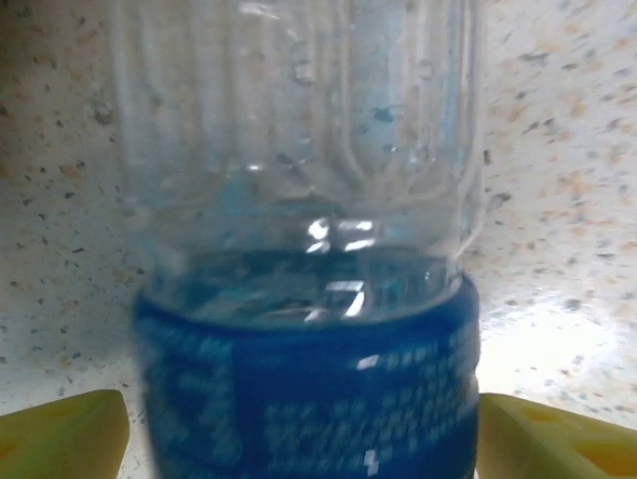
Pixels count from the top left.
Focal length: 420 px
Estimate the distance between the fingertips and the blue label near (x=308, y=411). I need it in millimeters.
=> 23 mm
